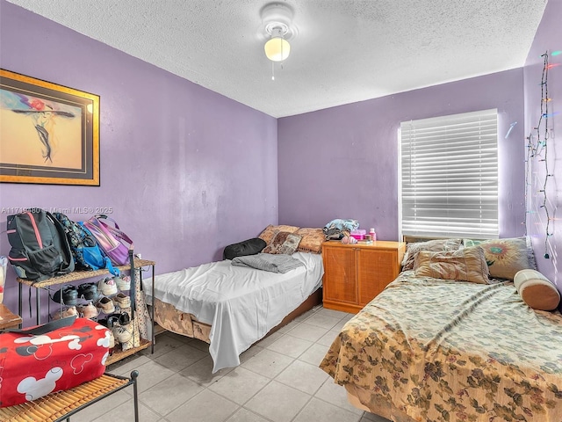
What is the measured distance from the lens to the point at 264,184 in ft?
14.5

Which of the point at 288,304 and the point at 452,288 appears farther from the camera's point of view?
the point at 288,304

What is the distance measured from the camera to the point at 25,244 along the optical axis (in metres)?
1.80

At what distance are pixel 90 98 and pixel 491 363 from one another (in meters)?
3.16

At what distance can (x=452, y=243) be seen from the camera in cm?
302

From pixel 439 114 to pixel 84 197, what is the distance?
373cm

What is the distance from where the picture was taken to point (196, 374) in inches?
86.4

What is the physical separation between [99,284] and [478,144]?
3.89 metres

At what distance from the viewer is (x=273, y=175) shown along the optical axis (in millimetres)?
4598

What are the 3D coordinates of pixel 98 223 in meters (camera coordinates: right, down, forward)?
(-1.42, 0.10, 2.28)

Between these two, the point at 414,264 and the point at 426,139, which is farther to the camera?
the point at 426,139

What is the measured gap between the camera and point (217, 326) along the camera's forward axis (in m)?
2.16

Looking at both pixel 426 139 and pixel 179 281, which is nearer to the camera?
pixel 179 281

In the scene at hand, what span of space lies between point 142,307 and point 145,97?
1.95 metres

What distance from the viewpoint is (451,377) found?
134 cm

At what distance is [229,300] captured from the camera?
7.27 ft

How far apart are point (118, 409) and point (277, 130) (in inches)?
155

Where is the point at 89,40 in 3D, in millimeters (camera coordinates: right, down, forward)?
(-1569, -1396, 2381)

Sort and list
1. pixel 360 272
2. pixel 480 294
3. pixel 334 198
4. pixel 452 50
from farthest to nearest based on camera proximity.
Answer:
pixel 334 198 → pixel 360 272 → pixel 452 50 → pixel 480 294

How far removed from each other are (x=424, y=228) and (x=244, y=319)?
245cm

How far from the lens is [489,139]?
312 cm

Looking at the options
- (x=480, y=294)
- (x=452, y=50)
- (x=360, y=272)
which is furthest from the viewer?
(x=360, y=272)

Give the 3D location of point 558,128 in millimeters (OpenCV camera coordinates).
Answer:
(1735, -514, 1823)
